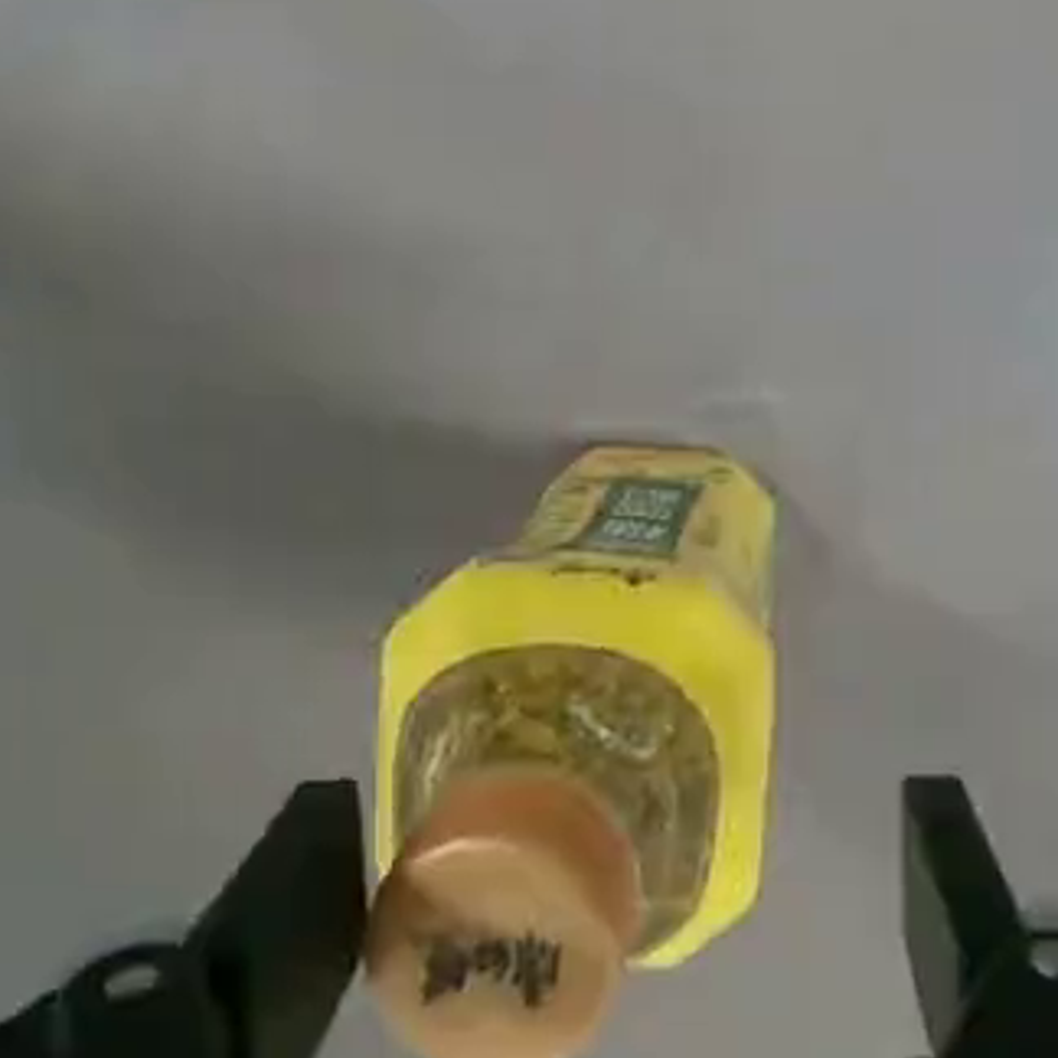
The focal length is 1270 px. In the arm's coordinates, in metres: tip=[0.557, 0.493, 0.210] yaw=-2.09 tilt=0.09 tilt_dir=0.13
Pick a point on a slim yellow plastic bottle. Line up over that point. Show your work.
Slim yellow plastic bottle: pixel (595, 706)
Where the gripper would land: (640, 810)
Error right in the picture ≈ -0.007 m
Error up in the picture ≈ 0.010 m
Picture right, in the arm's axes = (cos(yaw), sin(yaw)) = (cos(-2.09), sin(-2.09)) = (-0.496, -0.868)
Picture up, in the arm's axes = (-sin(yaw), cos(yaw)) = (0.868, -0.496)
Move = error right × picture right + error up × picture up = -0.007 × (-0.496, -0.868) + 0.010 × (0.868, -0.496) = (0.012, 0.001) m
Goal = tip + move = (0.557, 0.493) + (0.012, 0.001) = (0.569, 0.494) m
Distance to move = √(0.012² + 0.001²) = 0.012 m
Lined up before the move (within 0.02 m)? 0.012 < 0.02, so yes
